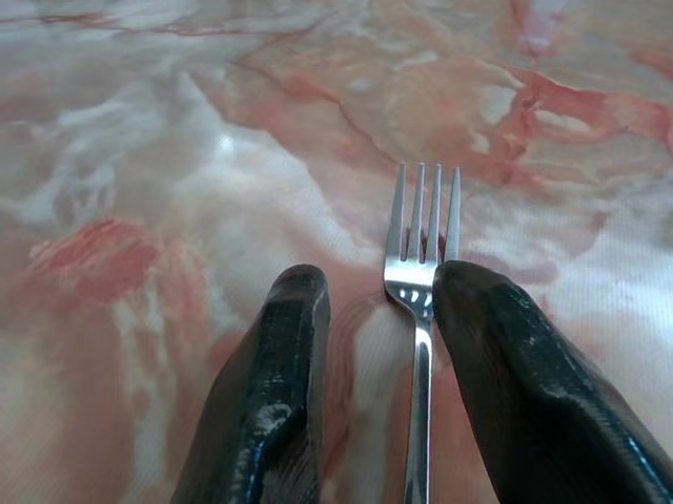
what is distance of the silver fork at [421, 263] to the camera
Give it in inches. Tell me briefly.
From where the picture was taken, the silver fork at [421, 263] is about 5.5 inches away.
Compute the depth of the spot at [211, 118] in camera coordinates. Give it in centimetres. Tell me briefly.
Along the camera's viewing axis, the spot at [211, 118] is 19.7 centimetres out.
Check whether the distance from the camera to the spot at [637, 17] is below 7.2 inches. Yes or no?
no
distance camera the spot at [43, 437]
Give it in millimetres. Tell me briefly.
The spot at [43, 437] sits 108 millimetres from the camera.
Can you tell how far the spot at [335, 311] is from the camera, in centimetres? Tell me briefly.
Along the camera's viewing axis, the spot at [335, 311] is 13.1 centimetres out.
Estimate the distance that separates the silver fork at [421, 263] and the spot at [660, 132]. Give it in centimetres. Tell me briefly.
The silver fork at [421, 263] and the spot at [660, 132] sit about 14.2 centimetres from each other.
